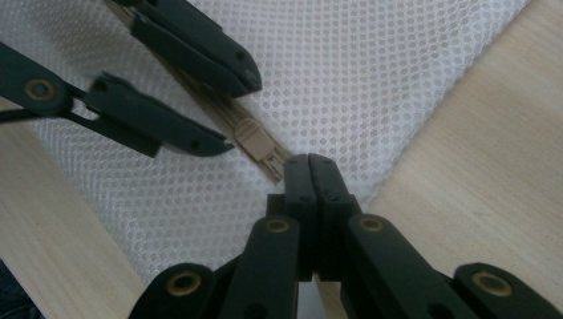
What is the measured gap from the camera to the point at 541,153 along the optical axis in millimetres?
108

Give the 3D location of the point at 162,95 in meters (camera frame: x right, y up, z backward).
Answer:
(-0.053, 0.029, -0.129)

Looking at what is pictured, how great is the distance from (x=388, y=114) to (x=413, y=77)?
20 mm

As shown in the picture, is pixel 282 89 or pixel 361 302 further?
pixel 282 89

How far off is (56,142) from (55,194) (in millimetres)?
23

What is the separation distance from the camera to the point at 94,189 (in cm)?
12.0

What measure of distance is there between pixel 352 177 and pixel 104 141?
0.10m

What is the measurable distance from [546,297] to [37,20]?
0.808ft

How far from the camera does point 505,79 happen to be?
0.12 m

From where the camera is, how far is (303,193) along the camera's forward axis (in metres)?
0.08

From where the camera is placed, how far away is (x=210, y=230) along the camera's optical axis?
0.307 ft

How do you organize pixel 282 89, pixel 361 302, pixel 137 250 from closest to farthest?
pixel 361 302 < pixel 137 250 < pixel 282 89

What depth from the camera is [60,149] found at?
0.414ft

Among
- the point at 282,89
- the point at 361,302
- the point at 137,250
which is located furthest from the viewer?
the point at 282,89

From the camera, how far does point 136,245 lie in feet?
0.32

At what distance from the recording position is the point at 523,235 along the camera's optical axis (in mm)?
103

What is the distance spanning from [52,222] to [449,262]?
0.16 meters

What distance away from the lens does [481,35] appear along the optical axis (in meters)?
0.12

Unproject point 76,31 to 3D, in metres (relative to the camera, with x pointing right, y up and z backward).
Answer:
(-0.098, 0.062, -0.138)

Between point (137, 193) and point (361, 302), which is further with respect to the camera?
point (137, 193)

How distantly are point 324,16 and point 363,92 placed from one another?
0.04 meters

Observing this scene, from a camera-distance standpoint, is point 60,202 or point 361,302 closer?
point 361,302

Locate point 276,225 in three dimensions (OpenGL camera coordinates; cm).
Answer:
(-0.1, -1.5, -6.7)
